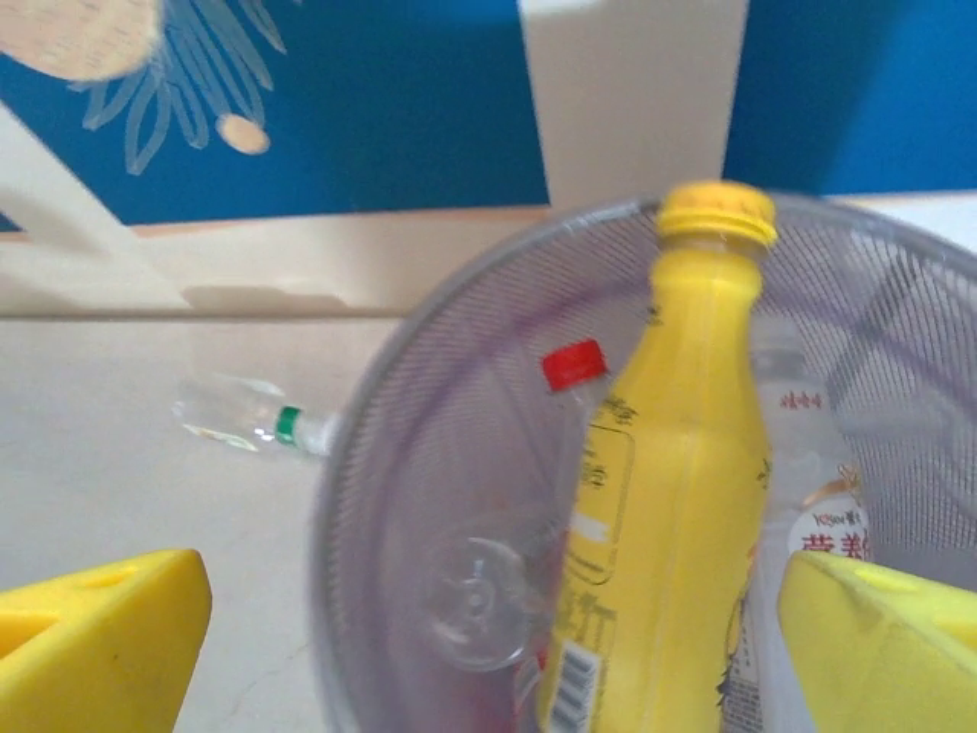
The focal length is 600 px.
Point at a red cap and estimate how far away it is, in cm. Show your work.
Pixel: (571, 365)
Edge pixels: (546, 375), (601, 354)
Size in the image = √((601 - 546)² + (375 - 354)²) = 59 px
Physical size ≈ 2.8 cm
Distance = focal length × physical size / size in the image = 600 × 2.8 / 59 = 28.5 cm
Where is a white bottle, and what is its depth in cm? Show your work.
Pixel: (241, 413)
Edge pixels: (246, 450), (263, 381)
Size in the image = √((263 - 246)² + (450 - 381)²) = 71 px
Physical size ≈ 6.4 cm
Distance = focal length × physical size / size in the image = 600 × 6.4 / 71 = 54.1 cm
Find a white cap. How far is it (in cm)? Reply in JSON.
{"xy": [771, 332], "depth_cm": 26.1}
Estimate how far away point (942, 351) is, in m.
0.23
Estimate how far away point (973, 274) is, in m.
0.21
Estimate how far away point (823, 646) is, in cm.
8.3
